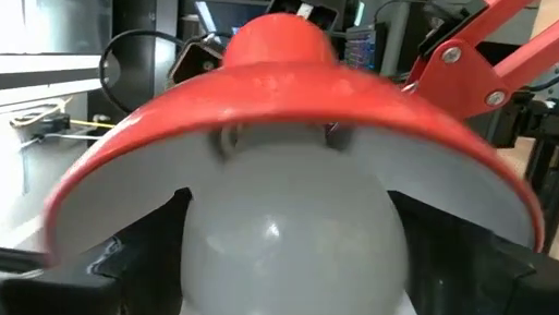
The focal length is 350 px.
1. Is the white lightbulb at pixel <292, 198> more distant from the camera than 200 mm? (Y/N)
N
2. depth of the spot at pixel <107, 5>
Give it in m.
The distance between the lens and the spot at pixel <107, 5> is 3.06 m.
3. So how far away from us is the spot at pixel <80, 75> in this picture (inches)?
From the lens, the spot at pixel <80, 75> is about 80 in away.
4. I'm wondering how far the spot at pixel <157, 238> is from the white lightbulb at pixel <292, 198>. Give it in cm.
The distance separating the white lightbulb at pixel <292, 198> and the spot at pixel <157, 238> is roughly 3 cm.
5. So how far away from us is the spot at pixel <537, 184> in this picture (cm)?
From the lens, the spot at pixel <537, 184> is about 58 cm away.
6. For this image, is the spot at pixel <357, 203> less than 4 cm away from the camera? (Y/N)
N
